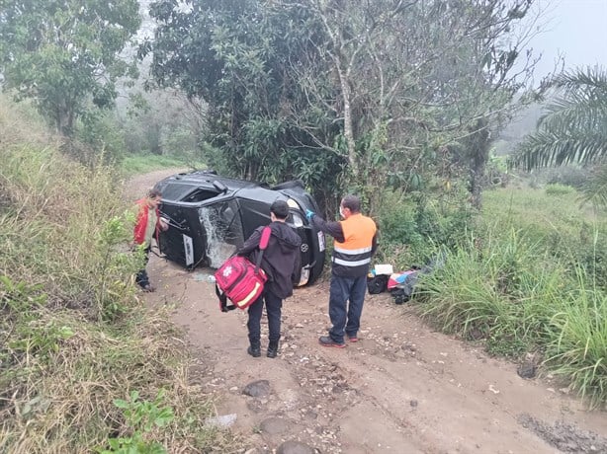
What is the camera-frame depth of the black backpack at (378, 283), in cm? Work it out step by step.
Edges: (367, 284), (387, 284)
Physical size parallel to the image plane ≈ 27.6 cm
Apparent size = 387 - 367 = 20 px
Focal length ≈ 490 px
Depth = focal length × physical size / apparent size = 490 × 27.6 / 20 = 676.2 cm
